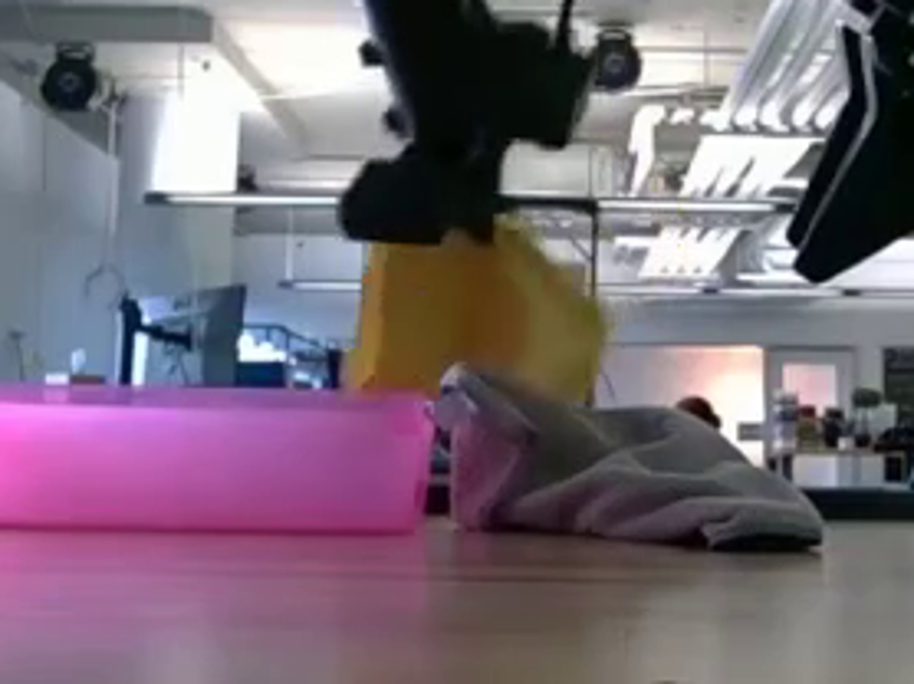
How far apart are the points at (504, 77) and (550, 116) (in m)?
0.033
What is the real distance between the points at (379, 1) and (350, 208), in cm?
10.4
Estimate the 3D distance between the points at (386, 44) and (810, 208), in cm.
27.2
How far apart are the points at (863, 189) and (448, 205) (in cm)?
27.5
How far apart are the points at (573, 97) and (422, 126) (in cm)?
8.6
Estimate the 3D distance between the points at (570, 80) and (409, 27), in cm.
8.7
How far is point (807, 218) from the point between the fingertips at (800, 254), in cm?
1.9
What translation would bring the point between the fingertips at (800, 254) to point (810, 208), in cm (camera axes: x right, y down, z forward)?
0.6, -1.7, 1.1
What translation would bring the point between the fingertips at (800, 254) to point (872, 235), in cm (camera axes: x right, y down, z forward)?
1.4, -0.3, -3.3
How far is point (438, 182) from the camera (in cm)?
55.1
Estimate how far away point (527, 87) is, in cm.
55.5
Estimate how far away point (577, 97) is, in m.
0.555
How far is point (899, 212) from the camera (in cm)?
32.2
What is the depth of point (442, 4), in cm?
53.7
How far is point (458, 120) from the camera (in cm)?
56.9
